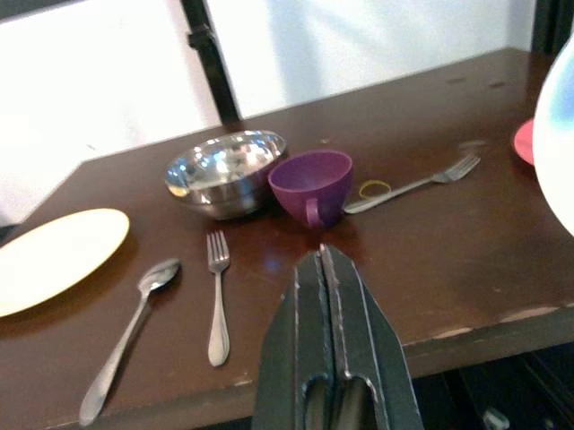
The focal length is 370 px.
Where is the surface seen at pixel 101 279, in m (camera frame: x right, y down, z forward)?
(-0.221, 0.077, 0.422)

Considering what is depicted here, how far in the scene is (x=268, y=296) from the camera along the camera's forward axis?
1.111ft

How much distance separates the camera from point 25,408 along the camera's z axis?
29.8 centimetres

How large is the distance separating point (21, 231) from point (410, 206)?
61.6 centimetres

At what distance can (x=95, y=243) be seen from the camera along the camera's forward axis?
0.473 meters

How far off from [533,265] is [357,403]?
0.298 m

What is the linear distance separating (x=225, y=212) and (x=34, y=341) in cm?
23.6

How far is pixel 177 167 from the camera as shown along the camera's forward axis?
47.5cm

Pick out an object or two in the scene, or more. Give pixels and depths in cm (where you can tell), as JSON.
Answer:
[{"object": "purple cup", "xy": [313, 185]}, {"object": "fork", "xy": [218, 331], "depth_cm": 31.3}, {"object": "yellow rubber band", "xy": [374, 189]}, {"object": "spoon", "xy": [126, 335], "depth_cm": 33.1}, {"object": "steel bowl", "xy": [225, 170], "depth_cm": 48.6}]

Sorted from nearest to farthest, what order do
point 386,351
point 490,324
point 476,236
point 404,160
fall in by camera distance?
point 386,351 < point 490,324 < point 476,236 < point 404,160

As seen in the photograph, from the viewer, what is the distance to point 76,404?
0.293 meters

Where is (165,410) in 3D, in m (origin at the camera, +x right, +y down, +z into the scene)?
(-0.096, 0.152, 0.276)

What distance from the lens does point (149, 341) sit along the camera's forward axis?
32.3 centimetres

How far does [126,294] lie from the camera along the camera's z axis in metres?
0.389

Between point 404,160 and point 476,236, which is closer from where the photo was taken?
point 476,236

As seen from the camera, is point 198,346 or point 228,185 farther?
point 228,185

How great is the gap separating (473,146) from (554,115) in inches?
12.06

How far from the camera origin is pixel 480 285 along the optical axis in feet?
0.972
